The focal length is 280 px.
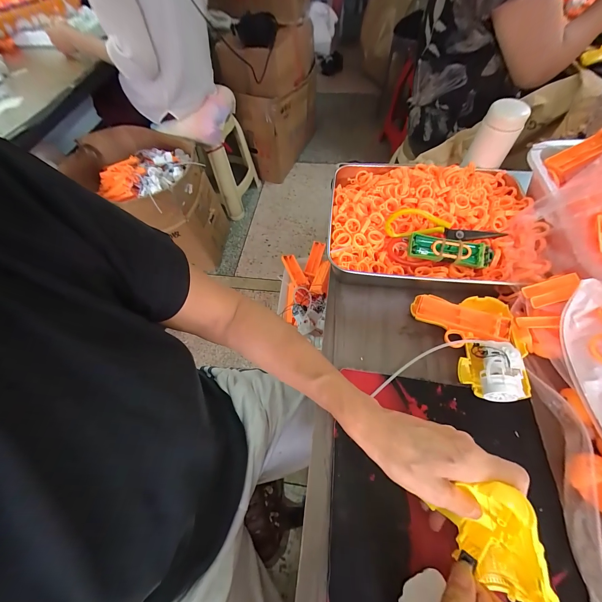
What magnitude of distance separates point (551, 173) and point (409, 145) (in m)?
0.680

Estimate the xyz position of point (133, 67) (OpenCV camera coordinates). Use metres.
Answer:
(-0.560, -0.784, 0.936)

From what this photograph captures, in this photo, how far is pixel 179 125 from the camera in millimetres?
1154

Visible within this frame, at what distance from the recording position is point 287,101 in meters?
1.319

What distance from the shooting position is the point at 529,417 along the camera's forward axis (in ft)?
1.080

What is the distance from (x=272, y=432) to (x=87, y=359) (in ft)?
1.085

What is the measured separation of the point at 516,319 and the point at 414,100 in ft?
2.755

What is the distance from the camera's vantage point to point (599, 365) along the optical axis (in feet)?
0.992

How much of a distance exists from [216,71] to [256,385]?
59.05 inches

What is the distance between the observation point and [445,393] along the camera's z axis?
1.136 feet

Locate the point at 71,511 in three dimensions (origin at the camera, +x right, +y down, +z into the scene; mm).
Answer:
(-132, 122, 161)

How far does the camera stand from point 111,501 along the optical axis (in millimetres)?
183

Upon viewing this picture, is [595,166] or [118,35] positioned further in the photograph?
[118,35]

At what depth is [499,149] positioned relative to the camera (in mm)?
456

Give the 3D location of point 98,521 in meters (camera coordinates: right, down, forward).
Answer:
(-0.127, 0.138, 0.175)

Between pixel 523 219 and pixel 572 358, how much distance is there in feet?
0.650

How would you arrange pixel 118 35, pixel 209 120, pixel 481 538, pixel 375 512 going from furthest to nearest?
pixel 209 120 → pixel 118 35 → pixel 375 512 → pixel 481 538

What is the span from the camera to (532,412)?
33.1cm

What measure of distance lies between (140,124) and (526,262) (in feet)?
4.766

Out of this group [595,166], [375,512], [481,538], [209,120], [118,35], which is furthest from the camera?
[209,120]

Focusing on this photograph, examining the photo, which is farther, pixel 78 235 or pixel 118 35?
pixel 118 35

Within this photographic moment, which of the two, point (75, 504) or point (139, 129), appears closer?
point (75, 504)

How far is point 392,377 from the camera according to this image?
357 mm
